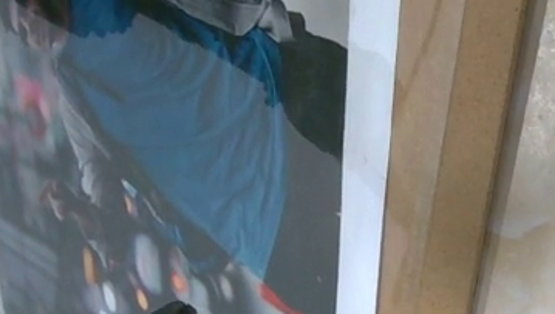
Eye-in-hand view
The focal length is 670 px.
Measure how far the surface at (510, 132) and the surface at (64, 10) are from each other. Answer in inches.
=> 7.9 in
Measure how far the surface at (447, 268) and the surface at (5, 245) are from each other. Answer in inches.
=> 11.9 in
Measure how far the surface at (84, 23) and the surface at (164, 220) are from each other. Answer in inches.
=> 3.2 in
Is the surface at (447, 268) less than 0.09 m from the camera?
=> No
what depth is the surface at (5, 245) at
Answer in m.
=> 0.398 m
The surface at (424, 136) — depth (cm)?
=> 16.1 cm
